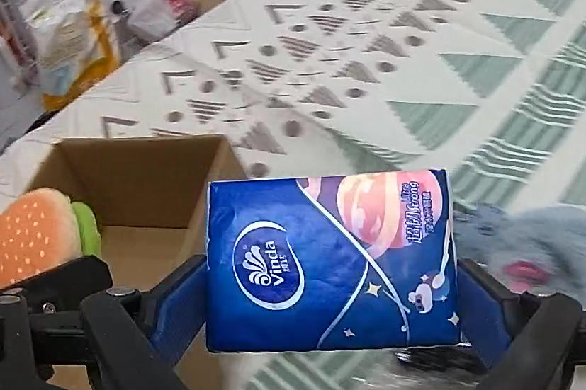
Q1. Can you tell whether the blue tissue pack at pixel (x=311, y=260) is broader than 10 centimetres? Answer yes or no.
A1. no

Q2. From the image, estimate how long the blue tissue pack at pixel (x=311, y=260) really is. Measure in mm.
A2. I'd guess 61 millimetres.

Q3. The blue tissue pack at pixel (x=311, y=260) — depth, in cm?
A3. Approximately 12.6 centimetres.

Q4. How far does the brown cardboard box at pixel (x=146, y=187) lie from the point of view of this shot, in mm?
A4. Roughly 381 millimetres from the viewpoint.

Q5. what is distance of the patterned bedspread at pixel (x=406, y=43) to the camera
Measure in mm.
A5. 539 millimetres or so.

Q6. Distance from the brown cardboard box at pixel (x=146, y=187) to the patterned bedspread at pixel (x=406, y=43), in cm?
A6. They're about 30.0 centimetres apart.

